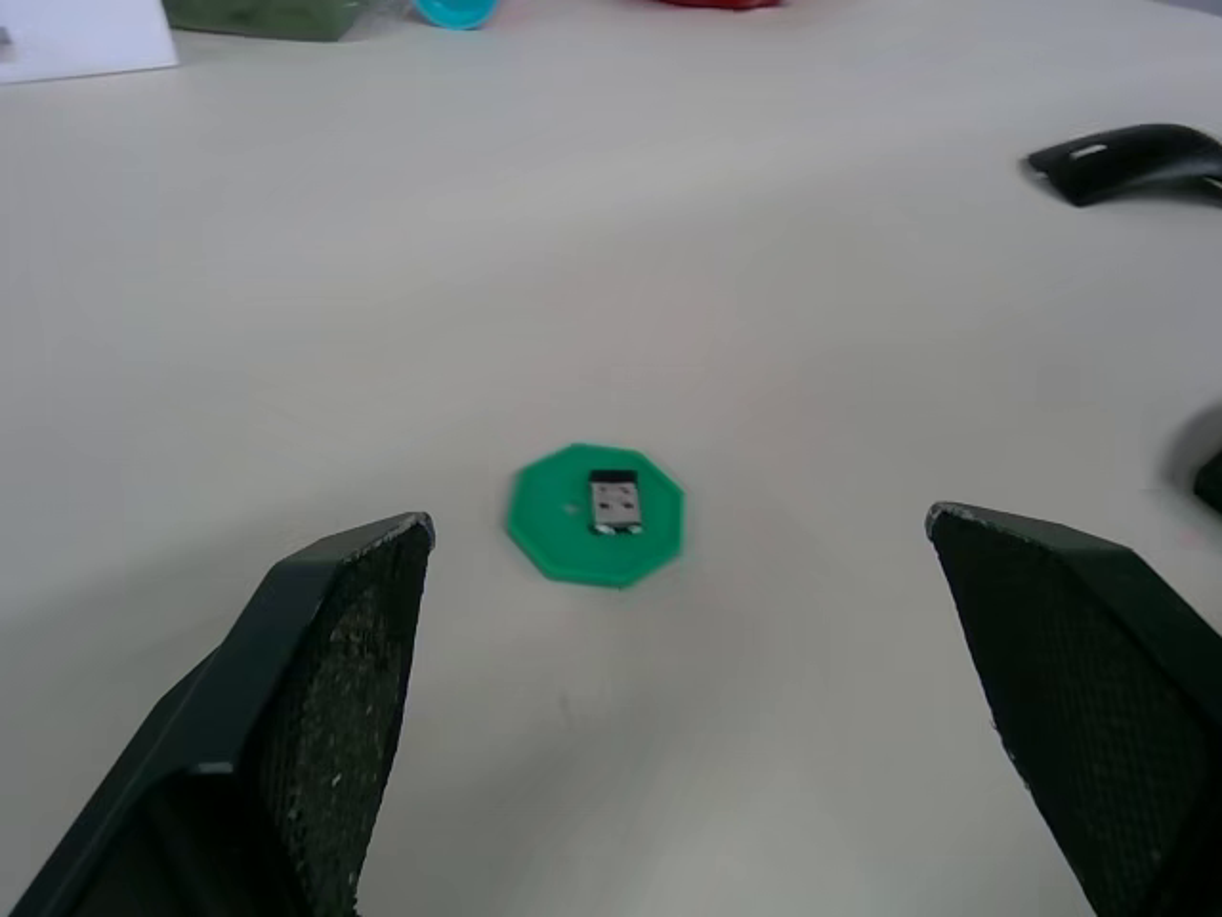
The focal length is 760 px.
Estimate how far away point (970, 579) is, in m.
0.093
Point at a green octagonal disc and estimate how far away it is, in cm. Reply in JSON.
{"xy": [548, 507], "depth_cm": 20.3}
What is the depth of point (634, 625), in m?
0.188
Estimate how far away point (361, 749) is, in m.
0.075
